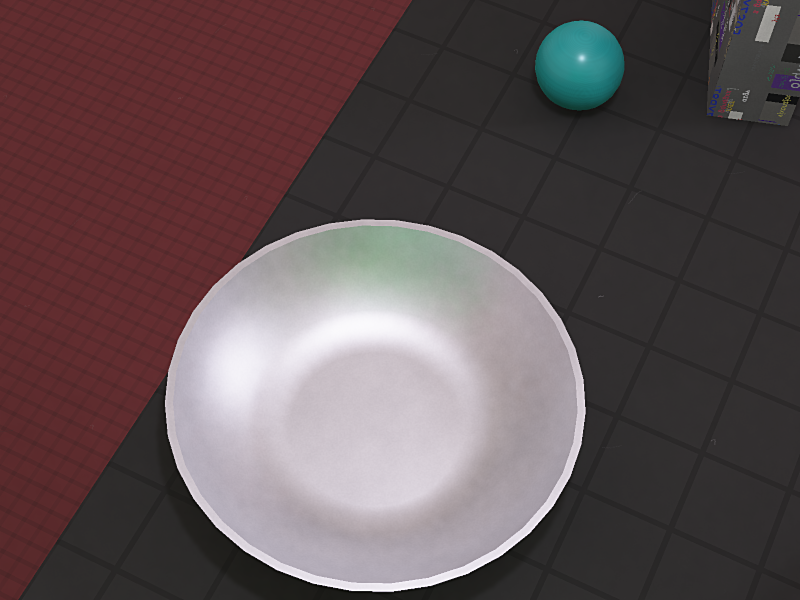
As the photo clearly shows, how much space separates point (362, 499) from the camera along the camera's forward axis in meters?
0.554

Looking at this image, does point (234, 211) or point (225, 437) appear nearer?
point (225, 437)

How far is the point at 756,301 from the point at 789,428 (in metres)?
0.060

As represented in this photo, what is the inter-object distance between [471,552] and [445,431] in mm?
63

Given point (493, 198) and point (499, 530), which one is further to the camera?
point (493, 198)

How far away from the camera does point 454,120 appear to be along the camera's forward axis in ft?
2.159

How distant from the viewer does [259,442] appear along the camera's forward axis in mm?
564

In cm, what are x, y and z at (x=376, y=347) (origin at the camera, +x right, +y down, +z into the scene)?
(-1.0, 1.9, 59.0)

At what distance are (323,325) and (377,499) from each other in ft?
0.258

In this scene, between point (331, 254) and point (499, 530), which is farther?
point (331, 254)

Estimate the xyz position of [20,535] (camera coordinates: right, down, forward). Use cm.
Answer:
(-37.2, 23.1, 141.9)

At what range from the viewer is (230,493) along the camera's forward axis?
1.765 feet

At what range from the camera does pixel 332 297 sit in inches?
23.28

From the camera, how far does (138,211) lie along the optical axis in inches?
64.01

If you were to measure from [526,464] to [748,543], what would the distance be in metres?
0.090

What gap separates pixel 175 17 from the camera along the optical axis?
5.839 feet

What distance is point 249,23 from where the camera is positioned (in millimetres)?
1778
